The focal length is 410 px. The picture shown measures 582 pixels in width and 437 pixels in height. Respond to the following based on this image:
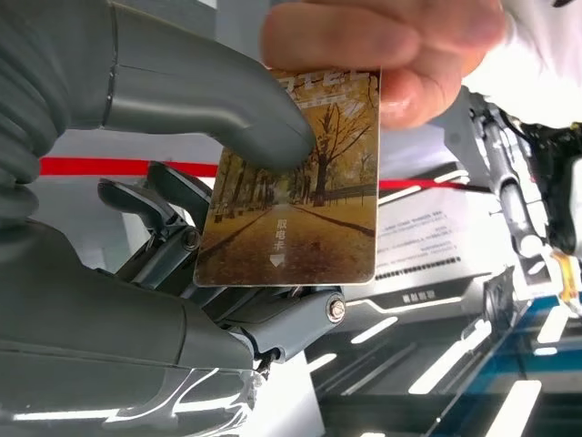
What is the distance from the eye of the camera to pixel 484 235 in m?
7.96

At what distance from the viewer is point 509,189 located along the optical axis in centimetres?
171.6

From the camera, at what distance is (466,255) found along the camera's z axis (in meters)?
8.19

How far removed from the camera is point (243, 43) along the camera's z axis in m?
1.47

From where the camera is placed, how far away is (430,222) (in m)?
8.61

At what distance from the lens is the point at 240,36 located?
4.796ft

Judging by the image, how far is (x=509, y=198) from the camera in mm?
1718

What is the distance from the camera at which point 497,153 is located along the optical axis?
1.73 metres

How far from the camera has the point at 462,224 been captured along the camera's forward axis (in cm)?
821.0
